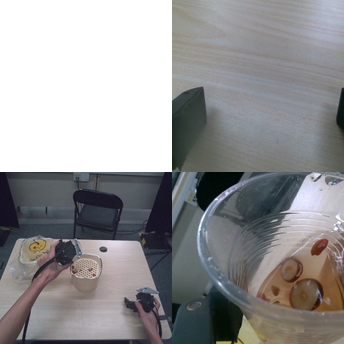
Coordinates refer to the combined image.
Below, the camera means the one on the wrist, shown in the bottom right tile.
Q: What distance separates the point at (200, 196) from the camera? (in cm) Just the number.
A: 78.3
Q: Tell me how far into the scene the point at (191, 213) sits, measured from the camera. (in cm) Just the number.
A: 133.9
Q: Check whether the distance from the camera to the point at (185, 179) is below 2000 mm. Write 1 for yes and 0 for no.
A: 1
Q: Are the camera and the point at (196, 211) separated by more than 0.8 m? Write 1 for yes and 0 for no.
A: 1
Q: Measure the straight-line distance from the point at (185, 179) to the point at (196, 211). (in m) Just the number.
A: 0.222
